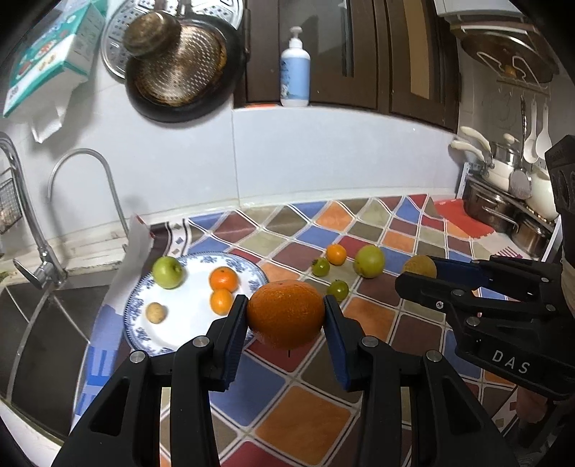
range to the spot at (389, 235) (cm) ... 44
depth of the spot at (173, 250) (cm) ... 40
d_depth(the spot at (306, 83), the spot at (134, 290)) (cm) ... 8
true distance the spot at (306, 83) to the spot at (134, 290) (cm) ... 49
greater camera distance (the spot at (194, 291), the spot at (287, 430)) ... spot at (194, 291)
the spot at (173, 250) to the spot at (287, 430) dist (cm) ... 37
